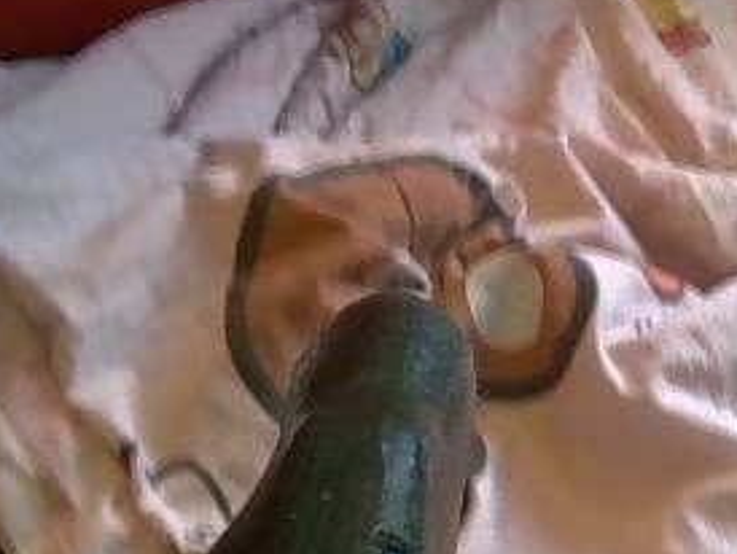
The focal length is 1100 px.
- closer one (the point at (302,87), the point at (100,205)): The point at (100,205)
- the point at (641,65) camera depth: 744 millimeters
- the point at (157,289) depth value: 459 millimeters
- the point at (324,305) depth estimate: 460 millimeters
